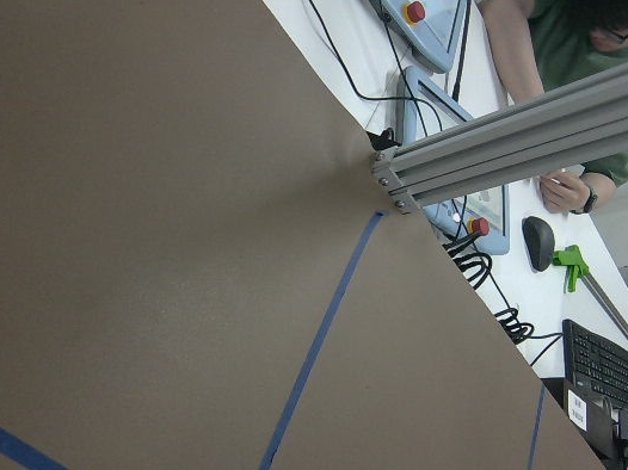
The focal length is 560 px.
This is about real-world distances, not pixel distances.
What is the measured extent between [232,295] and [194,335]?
4.5cm

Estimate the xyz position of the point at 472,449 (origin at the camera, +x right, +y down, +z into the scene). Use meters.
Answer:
(0.175, 0.237, 0.604)

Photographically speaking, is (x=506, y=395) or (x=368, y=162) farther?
(x=506, y=395)

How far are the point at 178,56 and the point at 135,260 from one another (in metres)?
0.16

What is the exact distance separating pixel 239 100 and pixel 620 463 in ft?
3.54

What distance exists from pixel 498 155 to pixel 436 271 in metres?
0.17

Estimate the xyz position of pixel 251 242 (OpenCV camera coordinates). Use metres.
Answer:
(-0.049, 0.006, 0.435)

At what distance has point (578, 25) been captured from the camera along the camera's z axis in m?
1.21

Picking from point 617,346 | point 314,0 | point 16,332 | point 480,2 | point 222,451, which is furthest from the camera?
point 617,346

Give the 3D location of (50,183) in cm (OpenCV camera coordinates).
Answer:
(-15.7, -3.1, 33.3)

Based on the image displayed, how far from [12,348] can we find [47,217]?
3.06 inches

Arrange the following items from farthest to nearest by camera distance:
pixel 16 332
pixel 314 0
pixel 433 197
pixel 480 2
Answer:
1. pixel 480 2
2. pixel 314 0
3. pixel 433 197
4. pixel 16 332

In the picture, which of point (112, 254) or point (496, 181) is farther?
point (496, 181)

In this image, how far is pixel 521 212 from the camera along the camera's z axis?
1.08m

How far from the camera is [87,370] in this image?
32.4 centimetres

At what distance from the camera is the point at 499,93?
3.644ft

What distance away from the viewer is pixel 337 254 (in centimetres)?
50.7

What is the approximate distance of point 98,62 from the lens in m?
0.37

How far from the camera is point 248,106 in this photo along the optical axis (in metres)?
0.46

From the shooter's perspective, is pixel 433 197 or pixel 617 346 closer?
pixel 433 197

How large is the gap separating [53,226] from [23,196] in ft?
0.07

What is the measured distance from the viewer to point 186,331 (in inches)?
14.85

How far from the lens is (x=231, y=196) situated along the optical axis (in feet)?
1.41
